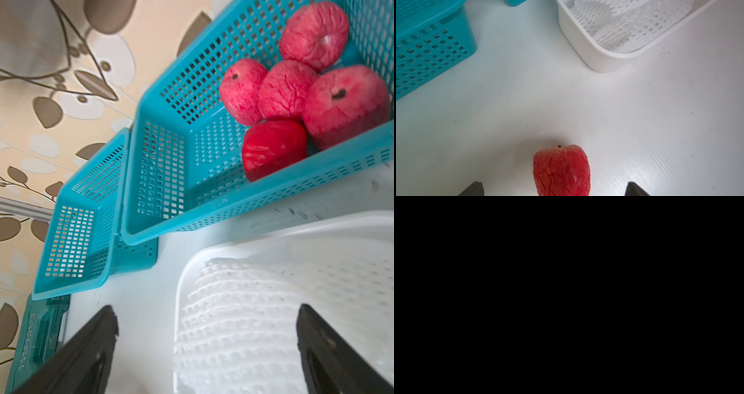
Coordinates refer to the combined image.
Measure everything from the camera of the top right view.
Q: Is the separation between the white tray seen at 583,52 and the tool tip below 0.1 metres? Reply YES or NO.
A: NO.
